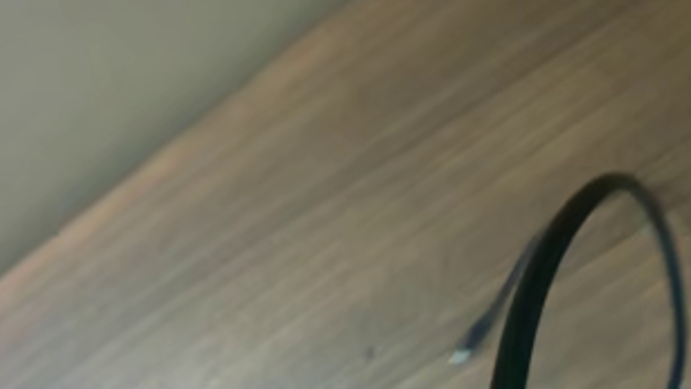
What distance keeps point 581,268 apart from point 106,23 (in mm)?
306

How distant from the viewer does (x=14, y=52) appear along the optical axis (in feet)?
1.463

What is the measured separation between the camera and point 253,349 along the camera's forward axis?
457mm

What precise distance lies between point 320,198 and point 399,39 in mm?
115

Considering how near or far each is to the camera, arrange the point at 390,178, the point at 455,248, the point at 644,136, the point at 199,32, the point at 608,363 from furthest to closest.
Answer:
the point at 199,32 → the point at 390,178 → the point at 455,248 → the point at 644,136 → the point at 608,363

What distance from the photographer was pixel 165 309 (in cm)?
49.5

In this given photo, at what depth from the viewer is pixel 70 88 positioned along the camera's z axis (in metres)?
0.483

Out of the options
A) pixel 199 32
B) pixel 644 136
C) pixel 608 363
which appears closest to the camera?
pixel 608 363

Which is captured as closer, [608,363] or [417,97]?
[608,363]

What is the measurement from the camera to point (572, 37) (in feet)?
1.384

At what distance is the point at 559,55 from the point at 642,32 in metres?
0.050

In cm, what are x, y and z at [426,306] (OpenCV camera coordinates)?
(4.7, 6.4, 41.3)

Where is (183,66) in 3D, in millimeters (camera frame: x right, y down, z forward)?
(-102, -83, 504)

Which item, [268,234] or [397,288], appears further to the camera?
[268,234]

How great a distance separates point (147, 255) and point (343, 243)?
0.473ft

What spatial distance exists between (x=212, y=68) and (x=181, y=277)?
14.1 centimetres

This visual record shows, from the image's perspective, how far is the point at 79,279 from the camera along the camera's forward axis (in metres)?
0.535

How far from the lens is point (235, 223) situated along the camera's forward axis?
491 millimetres

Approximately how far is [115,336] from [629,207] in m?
0.337

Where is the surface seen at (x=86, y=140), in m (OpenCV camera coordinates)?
(-0.167, -0.035, 0.524)

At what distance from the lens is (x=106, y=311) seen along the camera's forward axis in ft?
1.693

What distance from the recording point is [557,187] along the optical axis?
0.398m

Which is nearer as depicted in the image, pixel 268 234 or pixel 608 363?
pixel 608 363
